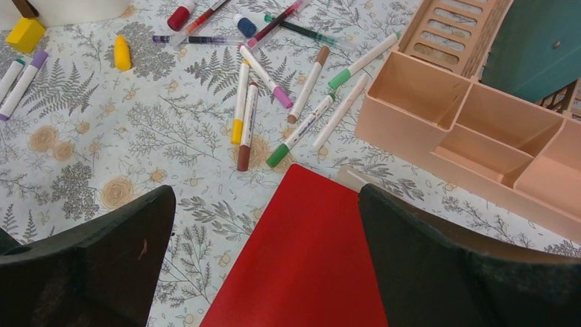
Question: Which way should a wrist camera swing, right or left, to re-center its view from the red folder to the yellow bottle seen at x=121, y=49?
A) left
B) right
Answer: A

Question: If the camera moved only as far as the yellow bottle seen at x=121, y=49 is away, would it still fall short of the red folder?
A) yes
B) no
Answer: B

Question: Sliding the yellow bottle seen at x=121, y=49 straight sideways in the image until it meets the red folder, which direction would it travel: right or left?
A) right
B) left
Answer: A

Question: With two side-by-side cameras at this spot, which would have the smaller pixel offset between views: the red folder or the yellow bottle seen at x=121, y=49?
A) the yellow bottle
B) the red folder
Answer: A

Question: If you swept your eyes up from the bottom edge of the picture, which of the red folder or the yellow bottle seen at x=121, y=49 would you come to first?
A) the red folder
B) the yellow bottle
Answer: A

